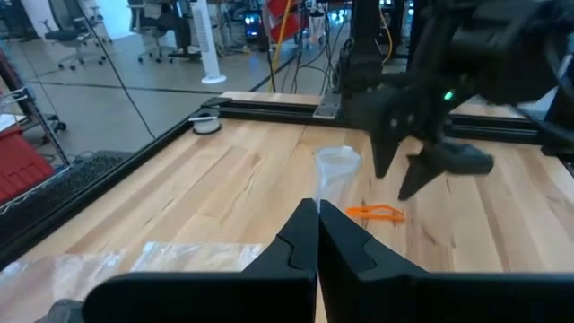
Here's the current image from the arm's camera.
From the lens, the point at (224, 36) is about 463.9 centimetres away.
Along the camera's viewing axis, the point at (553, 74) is 22.9 centimetres out.
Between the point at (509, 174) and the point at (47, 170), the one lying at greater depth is the point at (47, 170).
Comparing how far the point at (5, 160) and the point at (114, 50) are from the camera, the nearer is the point at (5, 160).
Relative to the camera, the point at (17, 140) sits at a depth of 112.3 centimetres.
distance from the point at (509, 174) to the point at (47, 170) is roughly 151.9 centimetres
